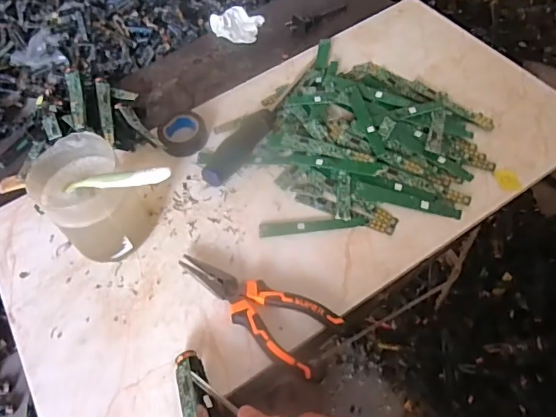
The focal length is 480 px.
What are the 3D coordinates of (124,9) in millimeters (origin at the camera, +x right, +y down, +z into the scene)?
(-410, -535, 1264)

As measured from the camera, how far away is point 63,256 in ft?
1.504

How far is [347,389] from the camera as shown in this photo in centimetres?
79.6

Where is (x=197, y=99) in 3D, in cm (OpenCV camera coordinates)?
(-9.6, -13.1, 57.1)

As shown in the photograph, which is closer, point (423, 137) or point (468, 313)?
point (423, 137)

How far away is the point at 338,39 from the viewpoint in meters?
0.594

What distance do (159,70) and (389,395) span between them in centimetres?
60.1

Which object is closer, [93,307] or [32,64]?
[93,307]

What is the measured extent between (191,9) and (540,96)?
3.233 feet

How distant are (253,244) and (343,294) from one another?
94 mm

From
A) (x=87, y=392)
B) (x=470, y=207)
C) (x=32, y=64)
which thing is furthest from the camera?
(x=32, y=64)

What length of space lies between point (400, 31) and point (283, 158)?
0.798ft

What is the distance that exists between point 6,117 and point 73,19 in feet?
1.118

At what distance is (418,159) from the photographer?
482 mm

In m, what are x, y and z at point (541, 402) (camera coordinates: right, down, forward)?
(0.367, 0.269, 0.697)

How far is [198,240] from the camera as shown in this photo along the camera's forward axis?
46.0 centimetres

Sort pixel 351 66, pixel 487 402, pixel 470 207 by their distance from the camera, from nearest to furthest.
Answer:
pixel 470 207 → pixel 351 66 → pixel 487 402

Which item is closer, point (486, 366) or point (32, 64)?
point (486, 366)

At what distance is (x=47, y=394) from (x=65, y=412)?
2.2 cm

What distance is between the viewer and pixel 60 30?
4.156 ft

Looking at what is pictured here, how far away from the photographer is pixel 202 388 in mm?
369

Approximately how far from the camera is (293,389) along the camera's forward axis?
0.796m

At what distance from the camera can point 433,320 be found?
820 mm
